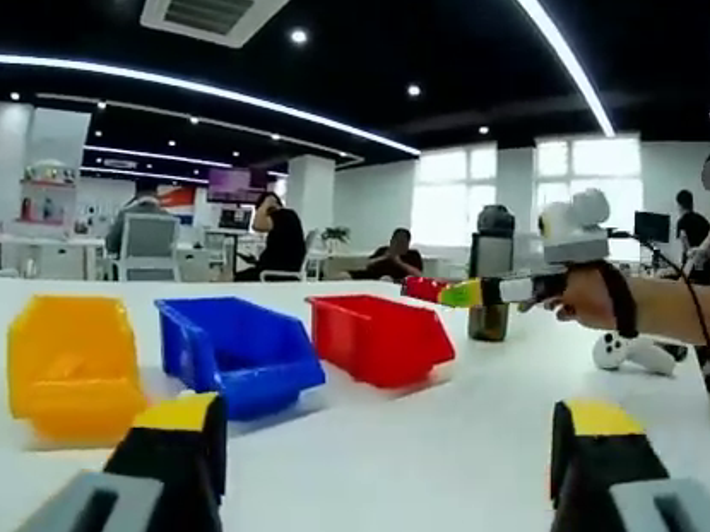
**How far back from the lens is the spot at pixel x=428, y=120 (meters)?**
4.698 m

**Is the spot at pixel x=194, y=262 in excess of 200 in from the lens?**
no

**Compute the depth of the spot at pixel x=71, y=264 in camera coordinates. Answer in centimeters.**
224.9 cm

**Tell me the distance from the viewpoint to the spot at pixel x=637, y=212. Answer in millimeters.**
3571 mm

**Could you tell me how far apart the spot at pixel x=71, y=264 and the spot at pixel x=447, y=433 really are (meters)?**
3.080 m

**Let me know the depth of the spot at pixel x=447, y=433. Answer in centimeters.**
28.3 cm

